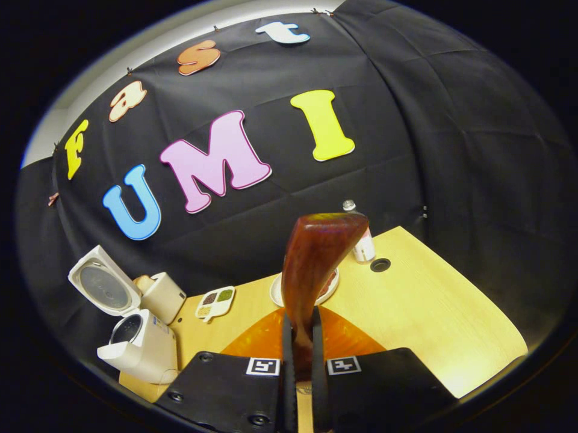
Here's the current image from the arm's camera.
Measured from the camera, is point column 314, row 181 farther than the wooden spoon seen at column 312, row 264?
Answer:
yes
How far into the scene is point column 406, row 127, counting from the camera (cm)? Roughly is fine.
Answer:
About 61 centimeters.
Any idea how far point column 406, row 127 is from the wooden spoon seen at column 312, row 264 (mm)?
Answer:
830 millimeters or so.
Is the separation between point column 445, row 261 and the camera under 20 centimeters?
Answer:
no
